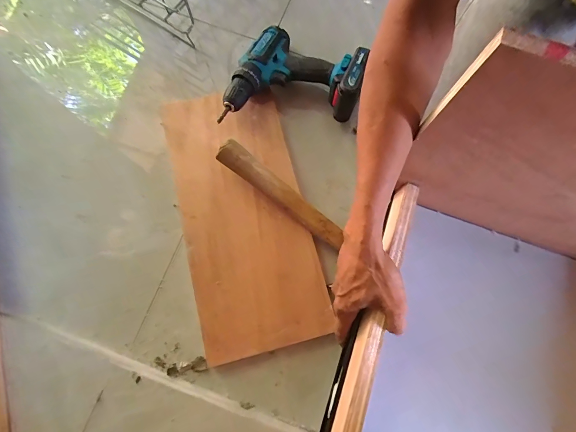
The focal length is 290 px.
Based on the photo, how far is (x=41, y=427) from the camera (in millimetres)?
386

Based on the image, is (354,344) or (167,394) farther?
(167,394)

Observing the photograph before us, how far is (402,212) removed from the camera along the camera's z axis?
1.219 feet

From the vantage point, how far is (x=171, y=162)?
50.7 centimetres

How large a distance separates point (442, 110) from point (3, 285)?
2.053 feet

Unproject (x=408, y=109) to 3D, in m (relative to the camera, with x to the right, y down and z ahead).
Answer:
(0.121, -0.107, 0.294)

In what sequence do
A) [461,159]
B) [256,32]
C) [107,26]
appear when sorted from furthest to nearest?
[107,26], [256,32], [461,159]

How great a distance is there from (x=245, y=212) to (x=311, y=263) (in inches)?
5.23

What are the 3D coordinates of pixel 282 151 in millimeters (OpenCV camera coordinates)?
(-10, -110, 502)

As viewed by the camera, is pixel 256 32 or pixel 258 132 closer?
pixel 258 132

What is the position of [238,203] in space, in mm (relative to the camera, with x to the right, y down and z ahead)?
(-79, -20, 472)

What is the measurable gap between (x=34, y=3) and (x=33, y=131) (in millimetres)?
373

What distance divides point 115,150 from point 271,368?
1.449 feet

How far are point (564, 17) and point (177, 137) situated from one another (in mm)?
534

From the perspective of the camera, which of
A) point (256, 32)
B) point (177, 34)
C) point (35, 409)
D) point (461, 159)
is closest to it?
point (461, 159)

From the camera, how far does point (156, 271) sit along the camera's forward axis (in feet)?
1.534

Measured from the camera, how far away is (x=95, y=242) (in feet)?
1.547

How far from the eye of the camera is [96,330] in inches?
17.26

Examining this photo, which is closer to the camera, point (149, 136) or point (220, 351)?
point (220, 351)

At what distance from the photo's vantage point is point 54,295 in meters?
0.447

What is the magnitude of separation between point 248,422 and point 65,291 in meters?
0.335

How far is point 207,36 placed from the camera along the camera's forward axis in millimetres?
615

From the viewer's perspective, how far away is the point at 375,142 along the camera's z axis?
302 mm
